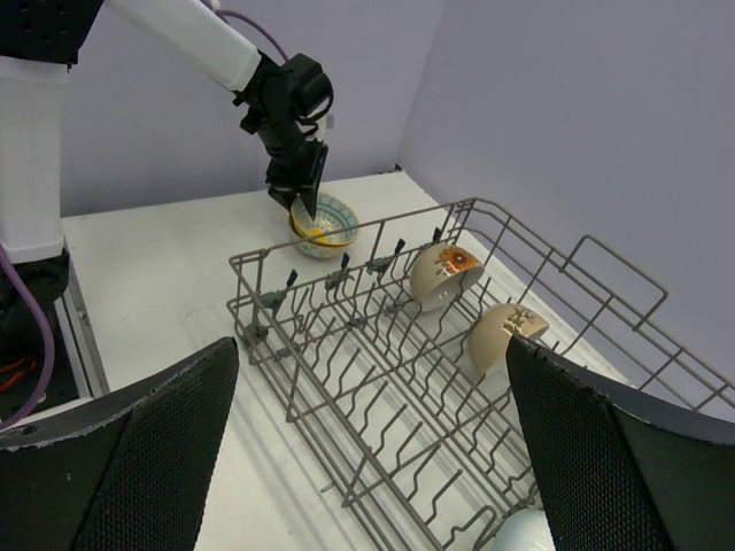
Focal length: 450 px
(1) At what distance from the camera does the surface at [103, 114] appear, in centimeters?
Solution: 68.1 centimeters
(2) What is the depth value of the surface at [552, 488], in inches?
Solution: 4.5 inches
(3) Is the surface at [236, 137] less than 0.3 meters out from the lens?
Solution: no
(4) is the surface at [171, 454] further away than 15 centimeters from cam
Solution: no
